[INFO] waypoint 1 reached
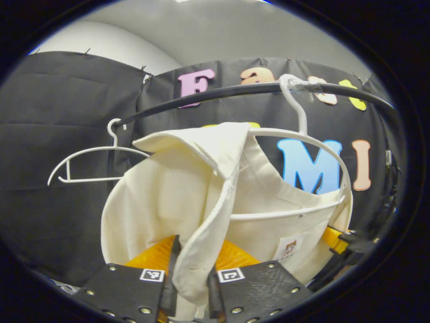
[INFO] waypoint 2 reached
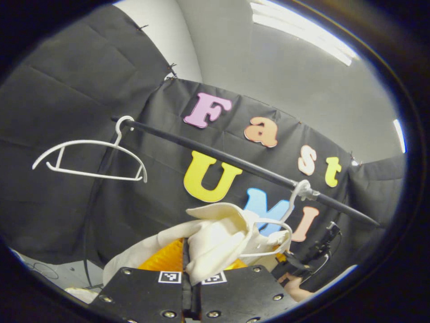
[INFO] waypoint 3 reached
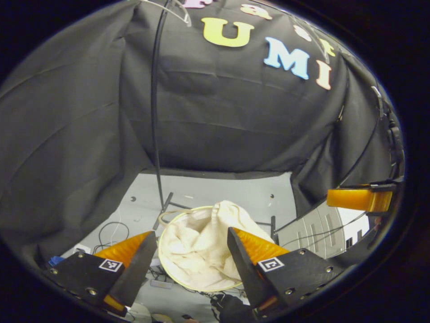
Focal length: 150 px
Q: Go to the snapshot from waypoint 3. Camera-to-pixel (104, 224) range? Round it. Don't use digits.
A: eighty-two centimetres
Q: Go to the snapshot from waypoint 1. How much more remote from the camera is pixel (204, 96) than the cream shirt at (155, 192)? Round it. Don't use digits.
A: eleven centimetres
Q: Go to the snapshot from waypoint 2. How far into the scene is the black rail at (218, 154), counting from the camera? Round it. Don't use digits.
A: thirty-one centimetres
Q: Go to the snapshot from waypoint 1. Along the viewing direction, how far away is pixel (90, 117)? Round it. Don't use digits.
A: sixty-four centimetres
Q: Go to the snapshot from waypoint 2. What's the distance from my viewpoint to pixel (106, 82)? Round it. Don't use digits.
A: fifty-eight centimetres
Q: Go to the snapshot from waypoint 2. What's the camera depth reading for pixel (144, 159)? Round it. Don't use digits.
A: eighty-seven centimetres
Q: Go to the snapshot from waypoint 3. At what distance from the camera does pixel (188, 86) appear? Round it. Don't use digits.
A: seventy-seven centimetres
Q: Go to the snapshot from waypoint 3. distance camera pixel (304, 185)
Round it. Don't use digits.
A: one hundred twenty-one centimetres
